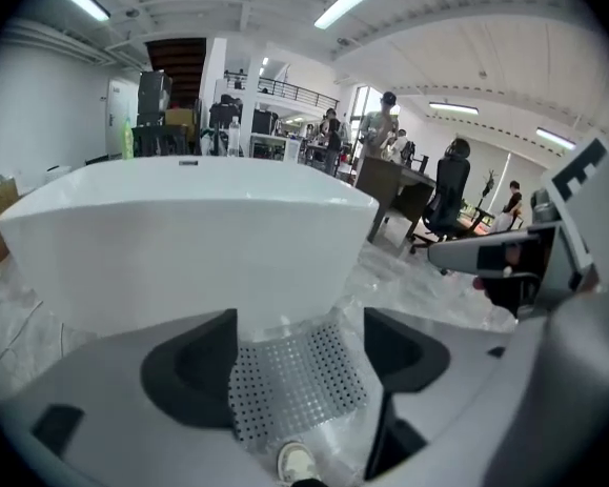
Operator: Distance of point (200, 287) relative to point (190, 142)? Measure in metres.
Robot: 3.357 m
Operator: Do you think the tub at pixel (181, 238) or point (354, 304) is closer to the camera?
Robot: the tub at pixel (181, 238)
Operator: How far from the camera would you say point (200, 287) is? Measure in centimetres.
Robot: 37.6 cm
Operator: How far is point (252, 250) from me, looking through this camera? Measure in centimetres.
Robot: 37.3 cm
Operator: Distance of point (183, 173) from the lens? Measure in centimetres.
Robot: 64.5 cm
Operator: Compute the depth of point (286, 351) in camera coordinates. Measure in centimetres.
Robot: 55.8 cm
